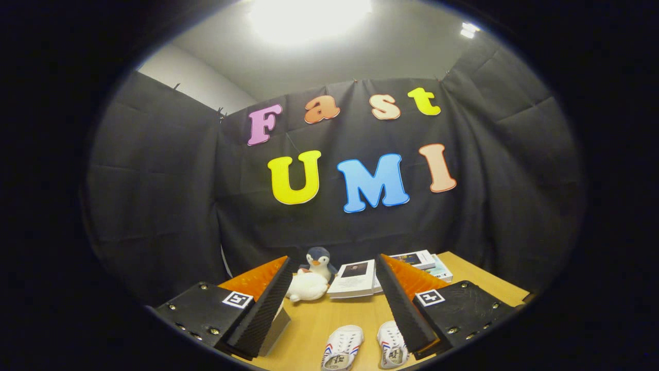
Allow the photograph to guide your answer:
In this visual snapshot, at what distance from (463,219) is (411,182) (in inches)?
15.66

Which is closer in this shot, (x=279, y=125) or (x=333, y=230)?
(x=333, y=230)

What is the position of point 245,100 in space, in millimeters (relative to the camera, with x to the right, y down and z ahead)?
(-1358, -1603, 1943)

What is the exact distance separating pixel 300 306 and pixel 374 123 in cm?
109.3

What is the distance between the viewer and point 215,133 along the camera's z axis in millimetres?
1008

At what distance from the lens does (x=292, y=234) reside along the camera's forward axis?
92.2 centimetres

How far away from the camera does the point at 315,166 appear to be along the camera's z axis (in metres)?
0.928

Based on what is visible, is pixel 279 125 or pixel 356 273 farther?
pixel 279 125

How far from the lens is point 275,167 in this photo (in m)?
0.964

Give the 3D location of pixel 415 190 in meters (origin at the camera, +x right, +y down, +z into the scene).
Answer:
(0.427, -0.007, 0.824)

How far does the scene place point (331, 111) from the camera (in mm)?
960

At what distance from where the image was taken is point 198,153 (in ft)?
2.772

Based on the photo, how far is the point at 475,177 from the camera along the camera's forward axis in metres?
0.671

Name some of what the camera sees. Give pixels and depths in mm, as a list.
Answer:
- penguin plush [319,262]: 648 mm
- wooden table [340,317]: 401 mm
- white plush [307,286]: 522 mm

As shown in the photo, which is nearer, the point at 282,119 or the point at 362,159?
the point at 362,159

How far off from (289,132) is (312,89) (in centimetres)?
45.1

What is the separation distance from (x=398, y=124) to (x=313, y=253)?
2.943 feet

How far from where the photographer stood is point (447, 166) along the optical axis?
0.783 meters
